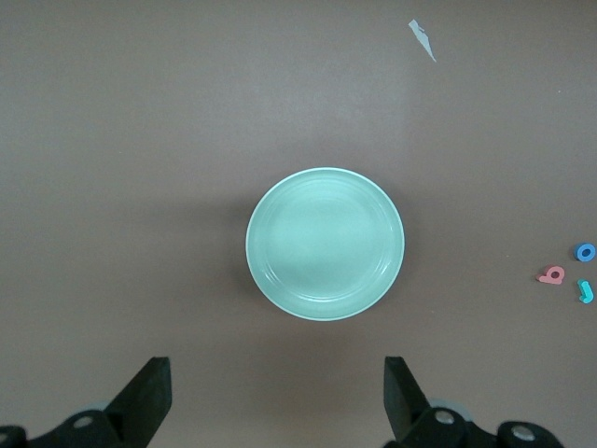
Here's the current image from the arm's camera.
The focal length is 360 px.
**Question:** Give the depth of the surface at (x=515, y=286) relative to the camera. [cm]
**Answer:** 49.2 centimetres

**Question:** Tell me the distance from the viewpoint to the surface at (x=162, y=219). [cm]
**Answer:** 46.2 centimetres

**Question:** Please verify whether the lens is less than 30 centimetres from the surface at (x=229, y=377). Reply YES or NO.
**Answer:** NO

